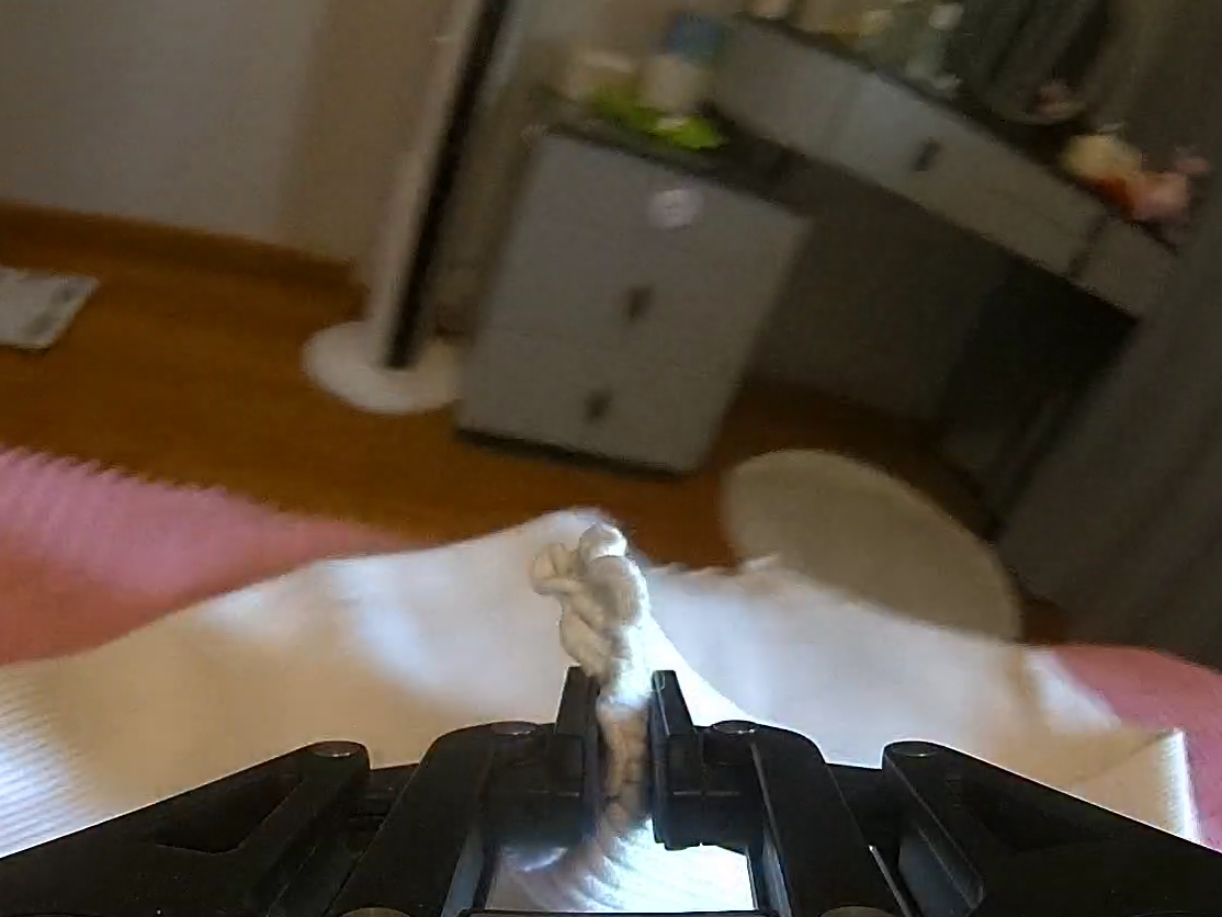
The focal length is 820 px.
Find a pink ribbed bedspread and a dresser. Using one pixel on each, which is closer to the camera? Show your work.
Pink ribbed bedspread: at (42, 577), depth ≈ 24.5 cm
Dresser: at (645, 264), depth ≈ 110.3 cm
Compare the depths: 24.5 < 110.3
Answer: pink ribbed bedspread
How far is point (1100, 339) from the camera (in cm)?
139.5
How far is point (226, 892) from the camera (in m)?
0.06
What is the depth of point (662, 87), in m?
1.23
